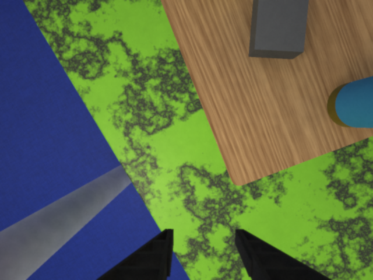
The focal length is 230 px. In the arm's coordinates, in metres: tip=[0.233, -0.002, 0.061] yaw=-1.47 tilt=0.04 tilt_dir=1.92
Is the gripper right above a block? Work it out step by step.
Block: pixel (278, 28)
Spot straight below the gripper: (198, 177)
Error right in the picture: about 0.076 m
Error up in the picture: about 0.155 m
Picture right, in the arm's axes = (cos(yaw), sin(yaw)) = (cos(-1.47), sin(-1.47)) = (0.101, -0.995)
Picture up, in the arm's axes = (-sin(yaw), cos(yaw)) = (0.995, 0.101)
Move = error right * picture right + error up * picture up = 0.076 * (0.101, -0.995) + 0.155 * (0.995, 0.101) = (0.162, -0.060) m
Target = tip + move = (0.233, -0.002) + (0.162, -0.060) = (0.395, -0.062) m
Length of the move = sqrt(0.162^2 + (-0.060)^2) = 0.173 m
Lined up (within 0.02 m)? 0.173 >= 0.02, so no
